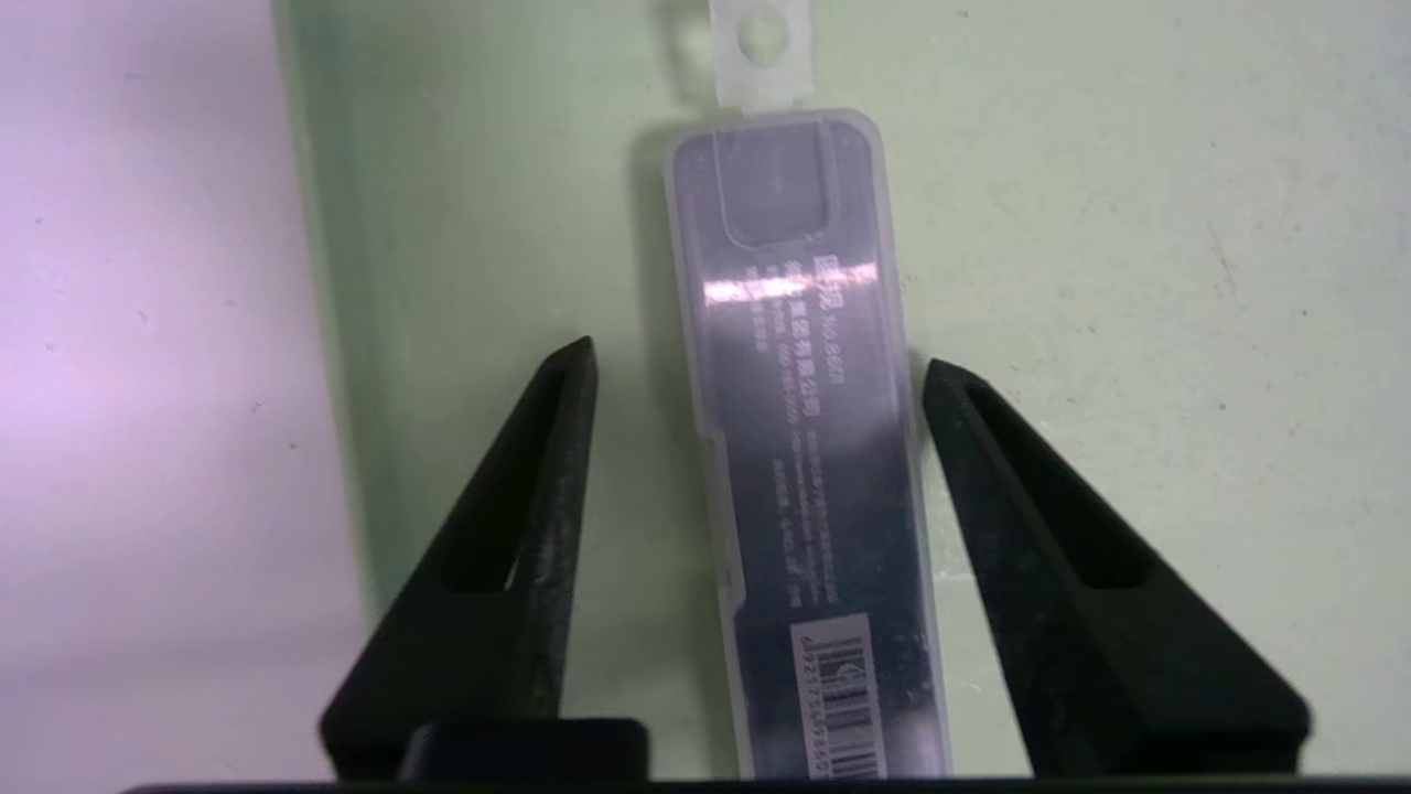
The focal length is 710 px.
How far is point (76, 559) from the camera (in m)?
0.118
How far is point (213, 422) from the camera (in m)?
0.117
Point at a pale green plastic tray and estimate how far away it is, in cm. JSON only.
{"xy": [1156, 222], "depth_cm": 12.0}
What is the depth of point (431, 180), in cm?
11.3
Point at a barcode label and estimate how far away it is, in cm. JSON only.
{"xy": [840, 700], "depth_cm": 11.8}
